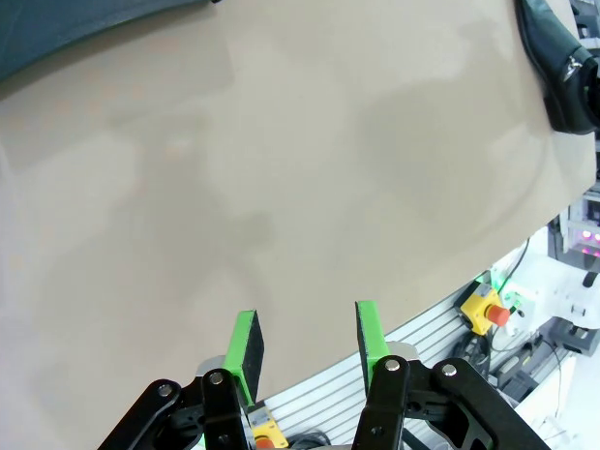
**Question:** Is it the case that the surface at column 447, row 176 is closer to the camera than the surface at column 11, row 102?
**Answer:** no

**Question:** how about the surface at column 143, row 87, is it farther than 50 cm from the camera
**Answer:** no

**Question:** Tell me the distance from the viewpoint to the surface at column 49, row 405. A rough figure will do. Reply in plain English.
**Answer:** That's 27 cm.

**Question:** Estimate the real-world distance between the surface at column 143, row 87 and the surface at column 204, row 65. A rough figure will do. Reply in plain English.
**Answer:** Close to 6 cm.

**Question:** Tell me the distance between the camera and the surface at column 204, row 65. A rough figure will do. Reply in plain English.
**Answer:** Roughly 28 cm.

**Question:** How far does the surface at column 37, row 86 lie from the point of view of this shot? A rough figure will do. Reply in plain English.
**Answer:** The depth is 22 cm.

**Question:** How far from the camera would you say the surface at column 227, row 120 is? A rough figure will do. Reply in plain English.
**Answer:** About 30 cm.

